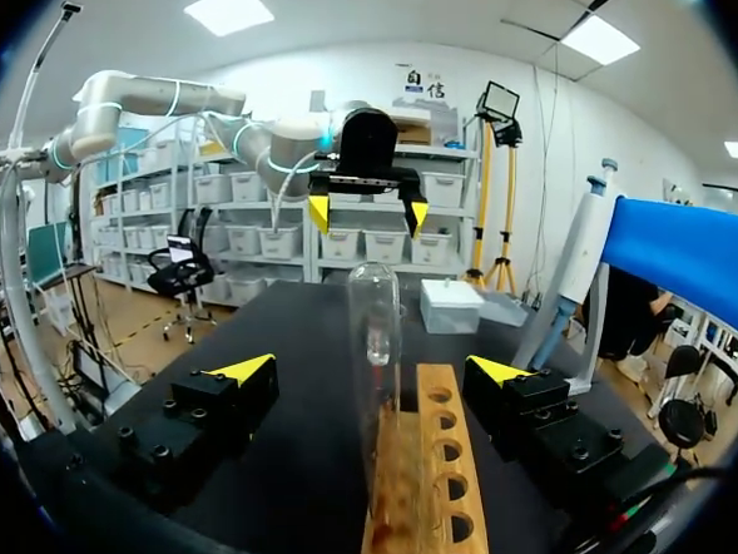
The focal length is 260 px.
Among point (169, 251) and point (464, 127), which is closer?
point (169, 251)

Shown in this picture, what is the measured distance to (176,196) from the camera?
1853 mm

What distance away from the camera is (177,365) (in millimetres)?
314

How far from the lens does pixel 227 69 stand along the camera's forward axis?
1942 millimetres

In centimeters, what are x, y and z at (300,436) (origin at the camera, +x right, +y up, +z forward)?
(-7.4, -17.1, 23.9)

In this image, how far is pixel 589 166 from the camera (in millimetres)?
1867

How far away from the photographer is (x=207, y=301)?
2150mm

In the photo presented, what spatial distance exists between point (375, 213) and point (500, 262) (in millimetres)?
1053

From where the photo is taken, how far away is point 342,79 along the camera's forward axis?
6.360 ft

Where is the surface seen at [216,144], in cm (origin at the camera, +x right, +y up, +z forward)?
(-130.5, 110.4, 176.6)

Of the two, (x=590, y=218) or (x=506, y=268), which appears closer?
(x=590, y=218)

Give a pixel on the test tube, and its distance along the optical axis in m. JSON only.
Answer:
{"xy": [376, 331], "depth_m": 0.106}

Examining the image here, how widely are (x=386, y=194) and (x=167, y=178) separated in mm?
2411

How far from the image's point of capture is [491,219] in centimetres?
213.0

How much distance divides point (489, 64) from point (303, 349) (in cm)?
282.8

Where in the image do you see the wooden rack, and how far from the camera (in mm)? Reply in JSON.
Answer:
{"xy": [424, 476], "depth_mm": 124}

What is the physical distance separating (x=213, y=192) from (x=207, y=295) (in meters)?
0.941

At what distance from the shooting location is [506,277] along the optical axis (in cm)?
219.5

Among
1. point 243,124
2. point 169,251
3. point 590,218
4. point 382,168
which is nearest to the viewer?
point 590,218
